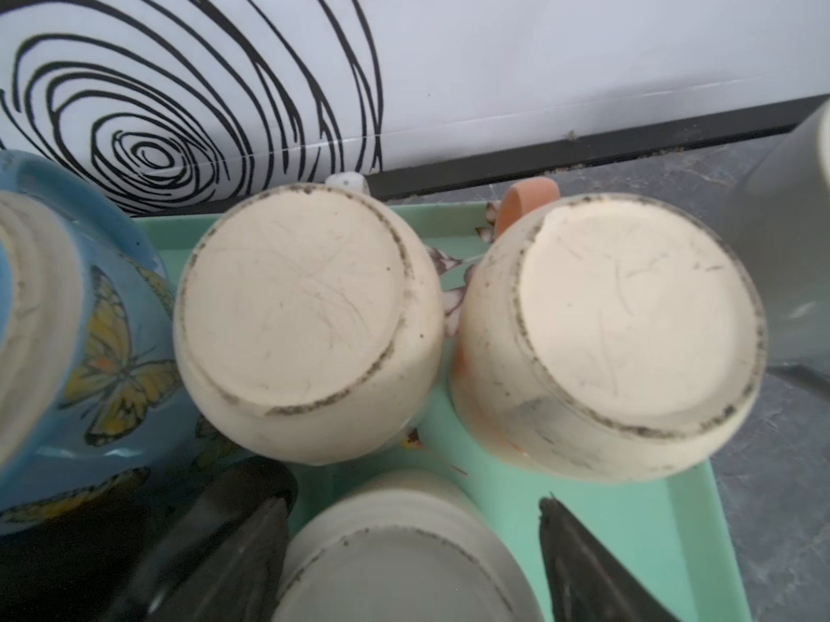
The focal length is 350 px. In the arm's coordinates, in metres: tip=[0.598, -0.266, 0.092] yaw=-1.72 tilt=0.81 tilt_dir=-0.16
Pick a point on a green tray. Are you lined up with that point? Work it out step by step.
Green tray: pixel (658, 523)
Going straight down, the gripper lands at: (414, 511)
Error right in the picture ~ 0.115 m
Error up in the picture ~ -0.016 m
Picture right, in the arm's axes = (cos(yaw), sin(yaw)) = (cos(-1.72), sin(-1.72)) = (-0.149, -0.989)
Picture up, in the arm's axes = (-sin(yaw), cos(yaw)) = (0.989, -0.149)
Move = error right * picture right + error up * picture up = 0.115 * (-0.149, -0.989) + (-0.016) * (0.989, -0.149) = (-0.033, -0.111) m
Target = tip + move = (0.598, -0.266) + (-0.033, -0.111) = (0.565, -0.377) m
Length of the move = sqrt((-0.033)**2 + (-0.111)**2) = 0.116 m
Lined up (within 0.02 m)? 0.116 >= 0.02, so no
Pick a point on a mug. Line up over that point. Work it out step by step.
Mug: pixel (606, 374)
Going straight down, the gripper lands at: (414, 511)
Error right in the picture ~ 0.051 m
Error up in the picture ~ 0.032 m
Picture right, in the arm's axes = (cos(yaw), sin(yaw)) = (cos(-1.72), sin(-1.72)) = (-0.149, -0.989)
Picture up, in the arm's axes = (-sin(yaw), cos(yaw)) = (0.989, -0.149)
Move = error right * picture right + error up * picture up = 0.051 * (-0.149, -0.989) + 0.032 * (0.989, -0.149) = (0.024, -0.055) m
Target = tip + move = (0.598, -0.266) + (0.024, -0.055) = (0.622, -0.321) m
Length of the move = sqrt(0.024**2 + (-0.055)**2) = 0.060 m
Lined up before the move (within 0.02 m)? 0.060 >= 0.02, so no
